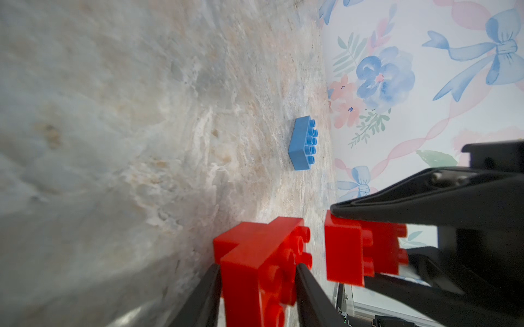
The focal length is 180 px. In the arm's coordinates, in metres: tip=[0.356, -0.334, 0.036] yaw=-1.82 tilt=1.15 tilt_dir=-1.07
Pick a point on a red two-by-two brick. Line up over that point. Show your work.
Red two-by-two brick: at (259, 251)
Spot straight below the gripper: (258, 270)
Gap right in the image: about -0.013 m
Gap up in the image: about 0.012 m
Image right, in the arm's axes = (cos(yaw), sin(yaw)) = (cos(-1.82), sin(-1.82)) = (-0.247, -0.969)
Image up, in the arm's axes = (-sin(yaw), cos(yaw)) = (0.969, -0.247)
Move = gap right * image right + gap up * image up = -0.013 * (-0.247, -0.969) + 0.012 * (0.969, -0.247) = (0.015, 0.010) m
New position = tip + move = (0.356, -0.334) + (0.015, 0.010) = (0.371, -0.324) m
Distance to move = sqrt(0.015^2 + 0.010^2) = 0.018 m
Lined up already (within 0.02 m)? 0.018 < 0.02, so yes
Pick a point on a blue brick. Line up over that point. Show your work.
Blue brick: at (303, 150)
Spot straight below the gripper: (258, 270)
Gap right in the image: about 0.110 m
Gap up in the image: about 0.088 m
Image right, in the arm's axes = (cos(yaw), sin(yaw)) = (cos(-1.82), sin(-1.82)) = (-0.247, -0.969)
Image up, in the arm's axes = (-sin(yaw), cos(yaw)) = (0.969, -0.247)
Move = gap right * image right + gap up * image up = 0.110 * (-0.247, -0.969) + 0.088 * (0.969, -0.247) = (0.058, -0.128) m
New position = tip + move = (0.356, -0.334) + (0.058, -0.128) = (0.414, -0.462) m
Distance to move = sqrt(0.058^2 + (-0.128)^2) = 0.141 m
Lined up already (within 0.02 m)? 0.141 >= 0.02, so no
